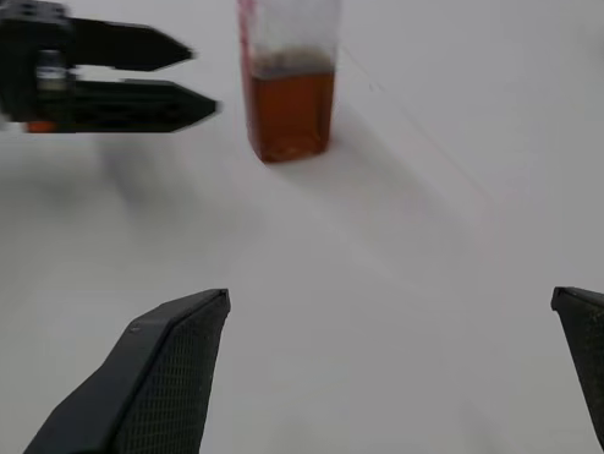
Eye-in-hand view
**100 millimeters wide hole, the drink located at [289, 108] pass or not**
yes

